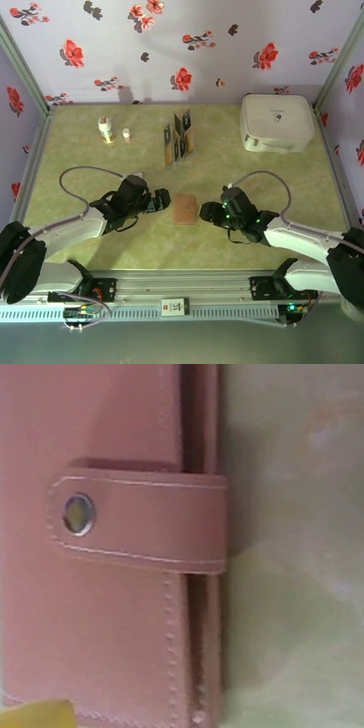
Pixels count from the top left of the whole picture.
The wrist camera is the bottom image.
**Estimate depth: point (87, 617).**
around 0.167 meters

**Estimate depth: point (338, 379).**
around 0.135 meters

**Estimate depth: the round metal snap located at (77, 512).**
around 0.159 meters

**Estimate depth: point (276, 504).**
around 0.148 meters

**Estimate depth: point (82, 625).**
around 0.169 meters

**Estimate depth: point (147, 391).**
around 0.148 meters

